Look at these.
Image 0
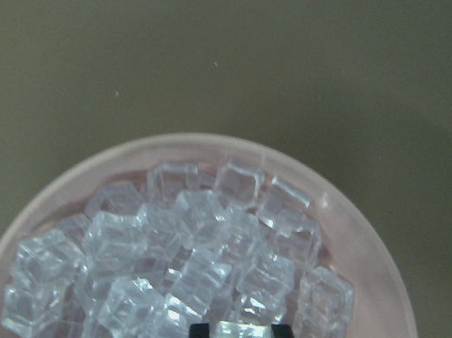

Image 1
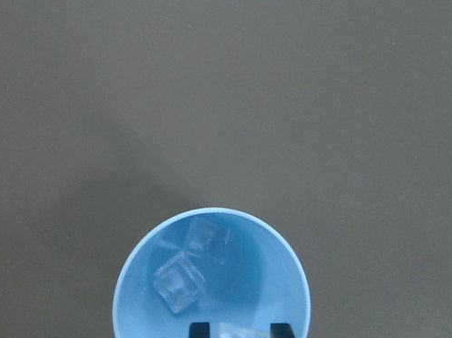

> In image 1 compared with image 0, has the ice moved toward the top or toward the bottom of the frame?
toward the bottom
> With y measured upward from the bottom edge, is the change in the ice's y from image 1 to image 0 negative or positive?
positive
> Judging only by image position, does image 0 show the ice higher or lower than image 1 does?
higher
